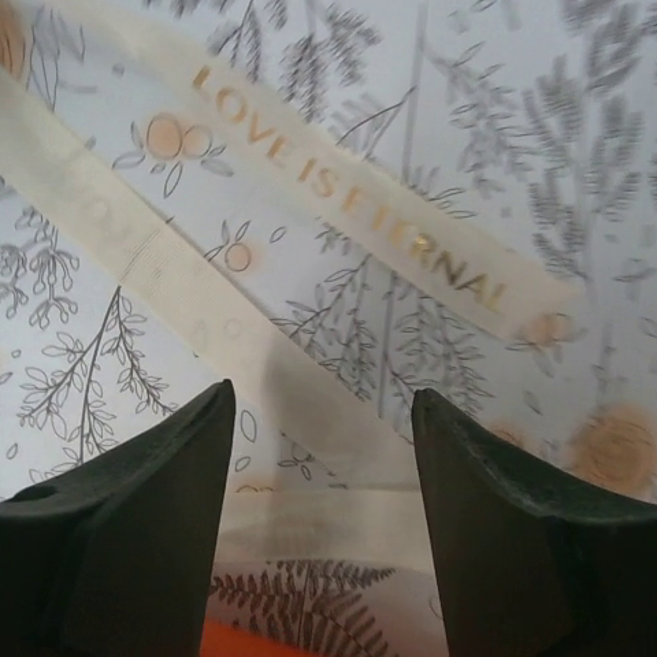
### Does the ribbon at column 340, row 205 lie closer than 10 cm to the tips of the claw? True or false?
True.

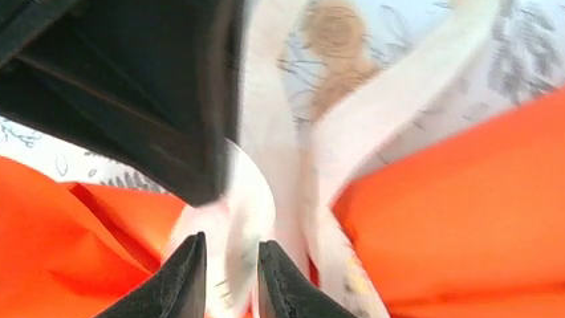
### Does the paper at column 502, row 200 lie closer than 20 cm to the tips of the claw? True or false?
True.

